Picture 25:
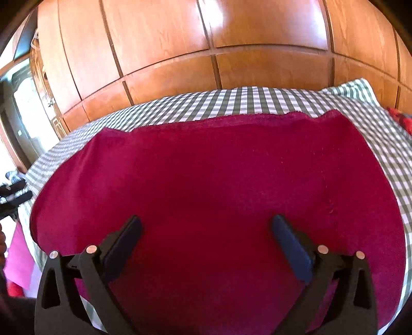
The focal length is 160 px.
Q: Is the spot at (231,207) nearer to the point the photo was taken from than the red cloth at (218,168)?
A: Yep.
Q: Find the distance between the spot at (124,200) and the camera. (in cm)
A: Around 14 centimeters.
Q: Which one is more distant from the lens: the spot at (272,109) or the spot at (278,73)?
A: The spot at (278,73).
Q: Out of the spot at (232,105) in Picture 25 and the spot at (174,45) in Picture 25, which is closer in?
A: The spot at (232,105) in Picture 25.
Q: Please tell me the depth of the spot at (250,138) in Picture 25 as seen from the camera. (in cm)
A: Around 16 centimeters.
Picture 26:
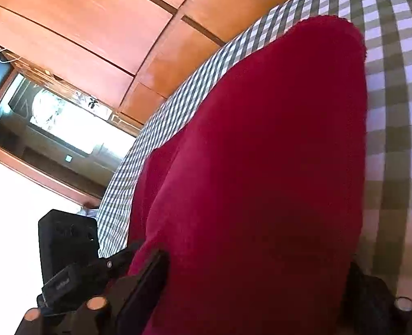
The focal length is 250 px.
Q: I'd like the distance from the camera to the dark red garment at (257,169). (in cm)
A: Around 10 centimeters.
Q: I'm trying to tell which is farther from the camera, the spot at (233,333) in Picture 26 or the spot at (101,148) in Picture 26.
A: The spot at (101,148) in Picture 26.
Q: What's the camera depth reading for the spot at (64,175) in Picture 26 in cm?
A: Around 300 centimeters.
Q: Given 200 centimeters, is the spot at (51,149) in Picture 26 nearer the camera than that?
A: Nope.
